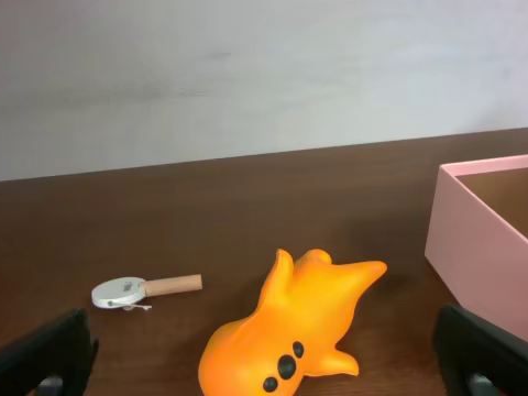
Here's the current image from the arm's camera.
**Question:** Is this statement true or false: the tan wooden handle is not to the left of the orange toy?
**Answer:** false

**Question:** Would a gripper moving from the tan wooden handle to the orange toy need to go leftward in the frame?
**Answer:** no

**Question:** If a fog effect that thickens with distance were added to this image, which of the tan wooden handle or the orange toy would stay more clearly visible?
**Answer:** the orange toy

